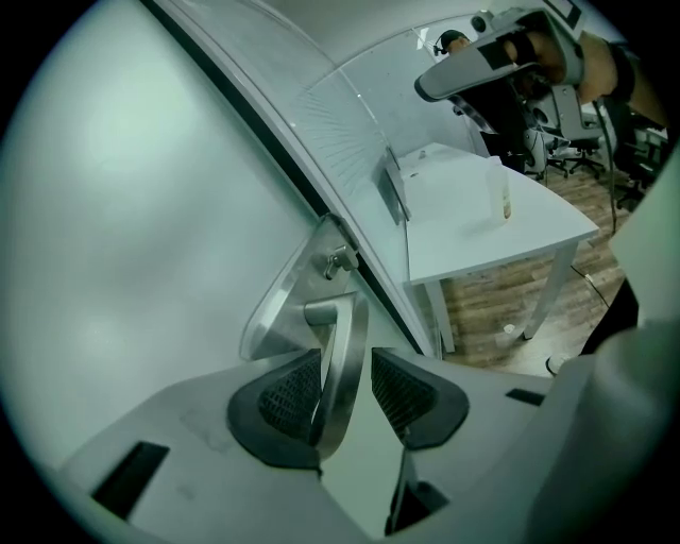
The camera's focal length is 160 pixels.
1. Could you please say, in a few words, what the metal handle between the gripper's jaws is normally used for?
Opening and closing a door.
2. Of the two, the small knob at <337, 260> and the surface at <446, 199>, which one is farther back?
The surface at <446, 199>
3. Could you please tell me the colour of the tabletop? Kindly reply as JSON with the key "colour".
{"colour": "white"}
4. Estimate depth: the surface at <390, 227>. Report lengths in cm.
53.0 centimeters
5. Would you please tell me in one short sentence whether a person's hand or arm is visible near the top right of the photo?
Yes, a person's arm is visible near the top right.
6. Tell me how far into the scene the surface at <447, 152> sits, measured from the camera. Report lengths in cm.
114.2 centimeters
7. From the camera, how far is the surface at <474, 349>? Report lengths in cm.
72.8 centimeters
